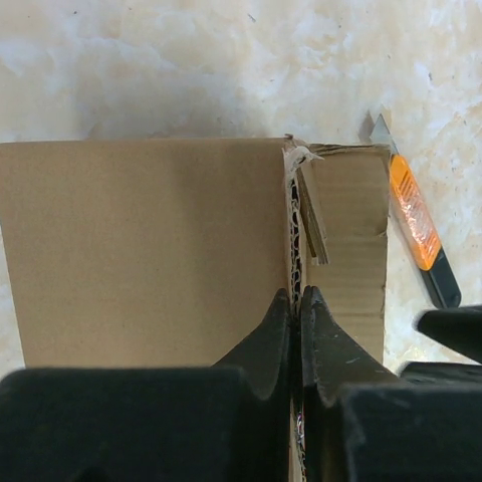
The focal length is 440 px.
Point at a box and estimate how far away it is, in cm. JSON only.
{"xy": [147, 223], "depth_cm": 16.7}
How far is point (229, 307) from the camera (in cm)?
16.8
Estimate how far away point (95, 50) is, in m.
0.242
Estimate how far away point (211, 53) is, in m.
0.271
